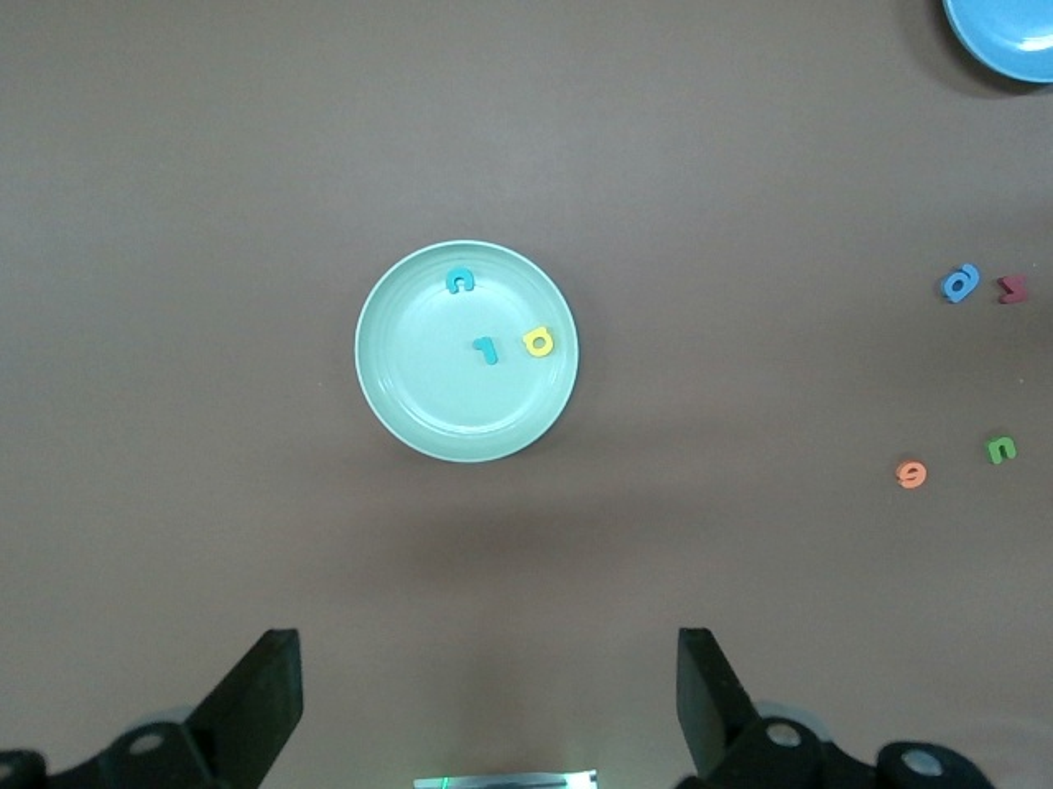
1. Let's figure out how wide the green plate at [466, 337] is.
Roughly 0.198 metres
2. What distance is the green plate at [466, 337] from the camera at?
Roughly 0.583 metres
